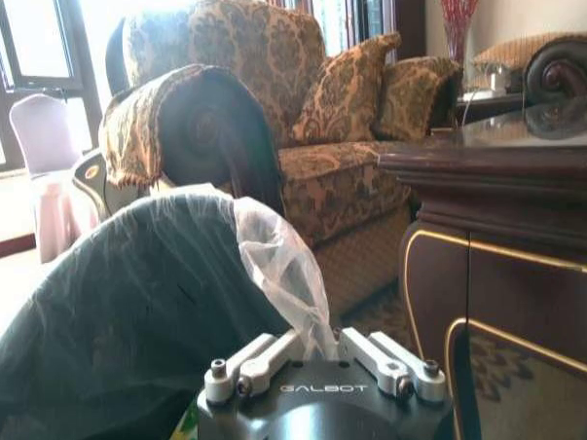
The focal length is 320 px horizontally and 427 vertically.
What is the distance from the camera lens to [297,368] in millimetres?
152

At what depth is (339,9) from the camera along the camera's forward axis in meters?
2.84

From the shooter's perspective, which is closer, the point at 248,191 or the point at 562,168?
the point at 562,168

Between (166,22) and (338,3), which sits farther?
(338,3)

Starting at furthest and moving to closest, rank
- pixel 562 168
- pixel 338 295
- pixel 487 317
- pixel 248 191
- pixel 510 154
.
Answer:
pixel 338 295 → pixel 248 191 → pixel 487 317 → pixel 510 154 → pixel 562 168

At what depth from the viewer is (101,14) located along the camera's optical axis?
2855mm

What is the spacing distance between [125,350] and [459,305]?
45.2cm

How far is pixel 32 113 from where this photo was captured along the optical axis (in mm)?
2484

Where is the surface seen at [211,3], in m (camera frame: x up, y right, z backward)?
(0.695, -0.350, -1.357)

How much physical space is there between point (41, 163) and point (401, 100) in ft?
8.93

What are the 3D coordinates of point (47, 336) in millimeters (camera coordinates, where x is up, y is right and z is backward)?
(-52, -147, -188)

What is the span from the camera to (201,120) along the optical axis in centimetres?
72.8

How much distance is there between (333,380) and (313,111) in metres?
1.34

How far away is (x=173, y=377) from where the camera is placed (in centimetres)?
20.8

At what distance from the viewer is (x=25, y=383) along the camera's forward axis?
18.1cm

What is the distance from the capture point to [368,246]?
1145 mm

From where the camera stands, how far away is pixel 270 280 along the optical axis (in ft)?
0.60

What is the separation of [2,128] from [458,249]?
133.12 inches

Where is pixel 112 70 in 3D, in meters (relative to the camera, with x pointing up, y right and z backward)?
(0.457, -0.739, -1.294)

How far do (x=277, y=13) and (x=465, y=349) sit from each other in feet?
4.65

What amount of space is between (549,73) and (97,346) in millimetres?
1720

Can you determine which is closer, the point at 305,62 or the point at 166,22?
the point at 166,22

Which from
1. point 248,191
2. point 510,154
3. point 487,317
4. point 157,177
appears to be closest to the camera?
point 510,154
